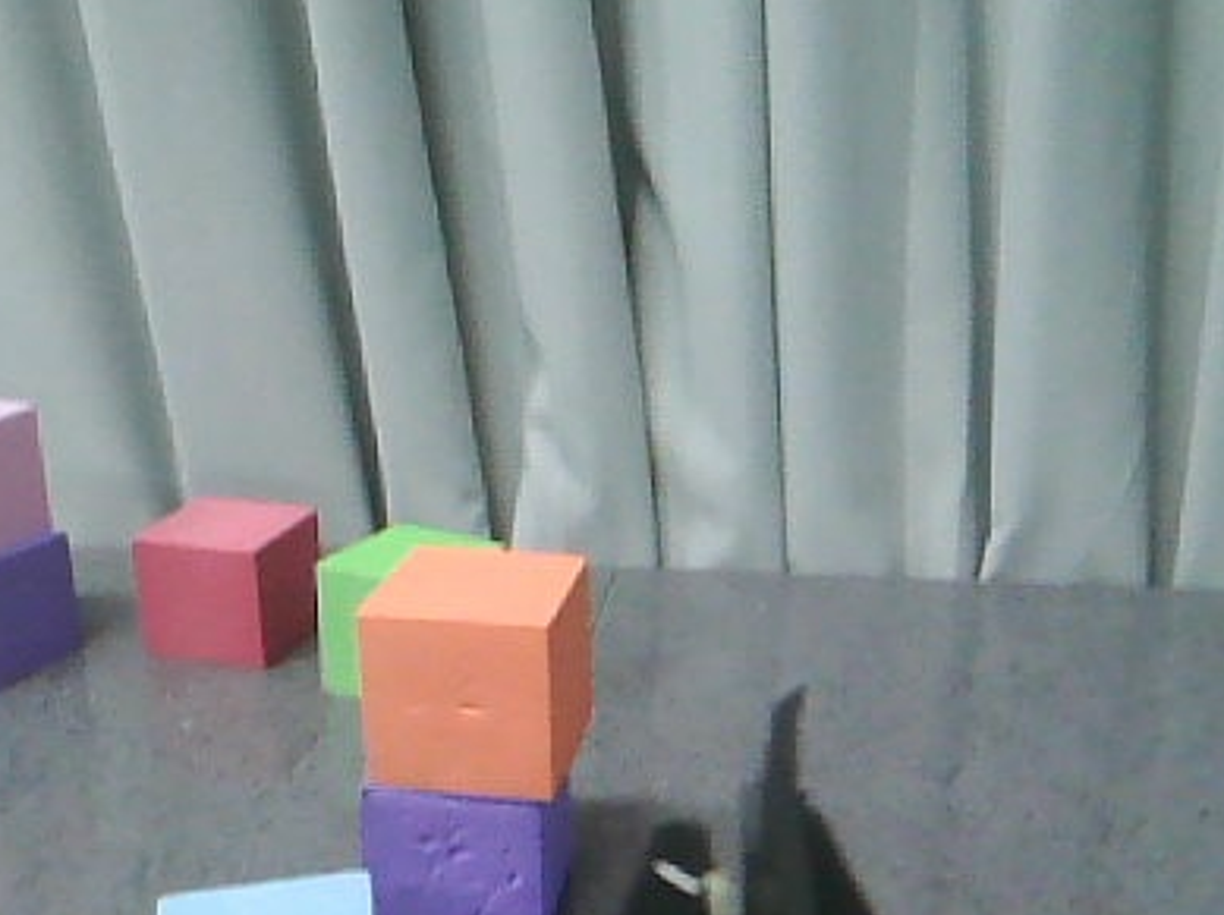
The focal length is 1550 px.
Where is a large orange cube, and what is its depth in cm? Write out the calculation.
Location: (473, 639)
Edges: (475, 548), (475, 793)
Size in pixels = 793 − 548 = 245 px
Actual size ≈ 8.1 cm
Depth = focal length × actual size / size in pixels = 1550 × 8.1 / 245 = 51.2 cm
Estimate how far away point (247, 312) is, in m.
0.797
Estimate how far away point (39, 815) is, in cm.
59.3
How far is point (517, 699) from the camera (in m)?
0.479
